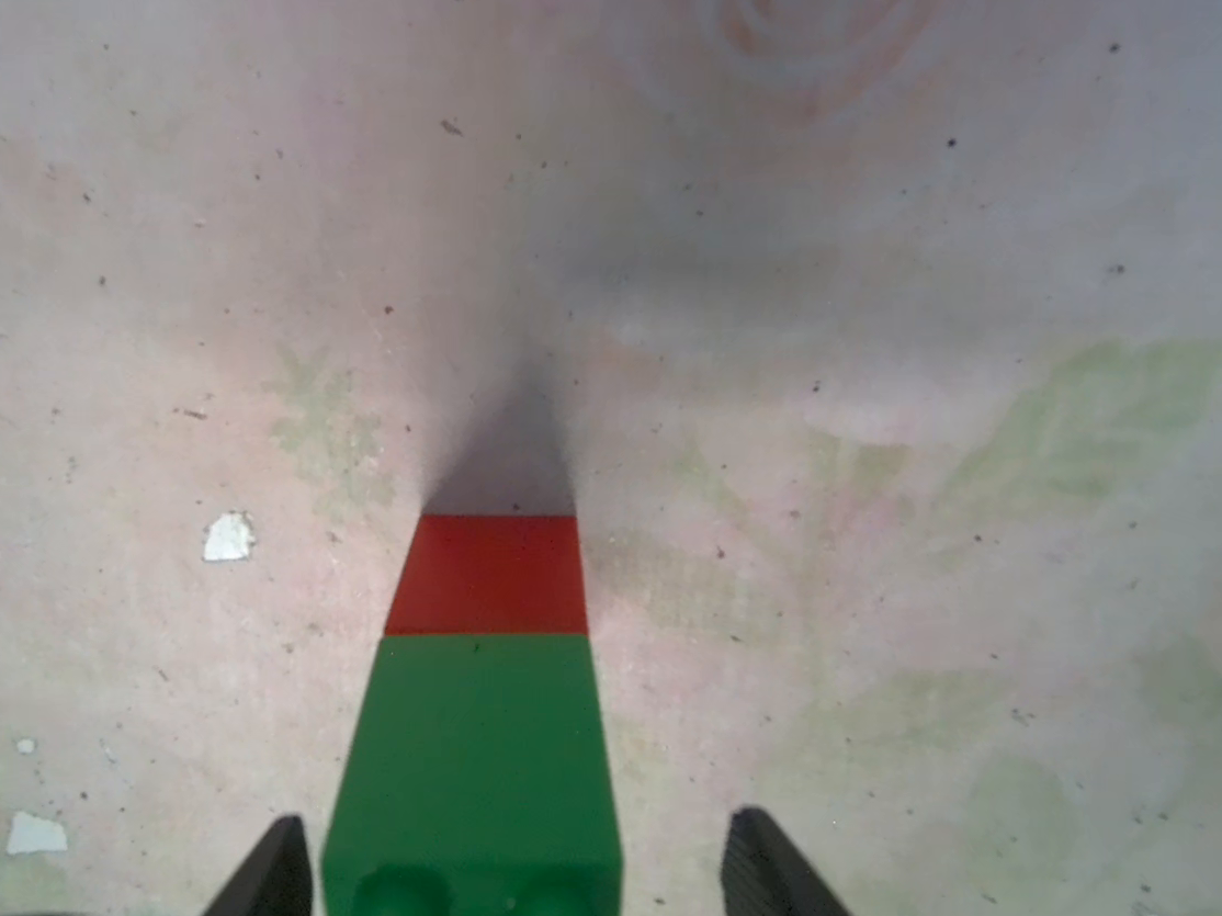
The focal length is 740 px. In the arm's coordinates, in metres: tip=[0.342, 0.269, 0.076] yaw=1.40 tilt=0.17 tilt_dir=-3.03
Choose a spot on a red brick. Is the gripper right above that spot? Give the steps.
Red brick: at (490, 575)
Spot straight below the gripper: (509, 840)
Gap right in the picture ≈ -0.006 m
Gap up in the picture ≈ 0.014 m
Picture right, in the arm's axes = (cos(yaw), sin(yaw)) = (cos(1.40), sin(1.40)) = (0.170, 0.985)
Picture up, in the arm's axes = (-sin(yaw), cos(yaw)) = (-0.985, 0.170)
Move = gap right * picture right + gap up * picture up = -0.006 * (0.170, 0.985) + 0.014 * (-0.985, 0.170) = (-0.015, -0.004) m
Target = tip + move = (0.342, 0.269) + (-0.015, -0.004) = (0.327, 0.265) m
Length of the move = sqrt((-0.015)^2 + (-0.004)^2) = 0.016 m
Lined up (within 0.02 m)? 0.016 < 0.02, so yes
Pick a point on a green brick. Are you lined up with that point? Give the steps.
Green brick: at (472, 764)
Spot straight below the gripper: (509, 840)
Gap right in the picture ≈ -0.005 m
Gap up in the picture ≈ 0.014 m
Picture right, in the arm's axes = (cos(yaw), sin(yaw)) = (cos(1.40), sin(1.40)) = (0.170, 0.985)
Picture up, in the arm's axes = (-sin(yaw), cos(yaw)) = (-0.985, 0.170)
Move = gap right * picture right + gap up * picture up = -0.005 * (0.170, 0.985) + 0.014 * (-0.985, 0.170) = (-0.015, -0.003) m
Target = tip + move = (0.342, 0.269) + (-0.015, -0.003) = (0.327, 0.266) m
Length of the move = sqrt((-0.015)^2 + (-0.003)^2) = 0.015 m
Lined up (within 0.02 m)? 0.015 < 0.02, so yes
